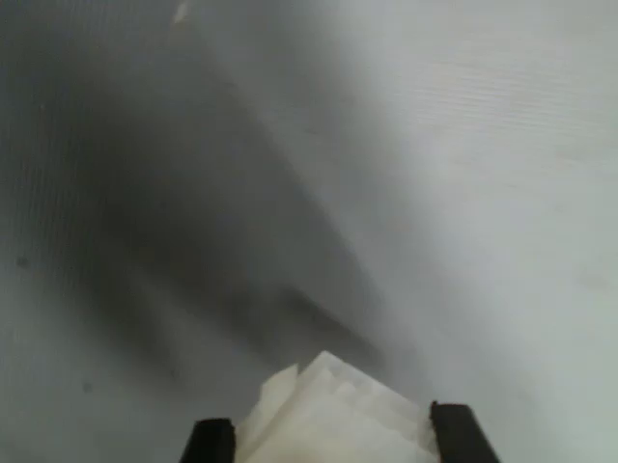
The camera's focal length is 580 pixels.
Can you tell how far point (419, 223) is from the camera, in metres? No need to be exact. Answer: About 0.11 metres
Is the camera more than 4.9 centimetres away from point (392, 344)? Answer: Yes
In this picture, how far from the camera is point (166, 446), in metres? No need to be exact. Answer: About 0.13 metres
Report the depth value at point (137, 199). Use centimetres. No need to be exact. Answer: About 10 centimetres
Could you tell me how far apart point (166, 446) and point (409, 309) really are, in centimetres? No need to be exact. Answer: About 6 centimetres
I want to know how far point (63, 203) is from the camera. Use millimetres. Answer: About 102 millimetres
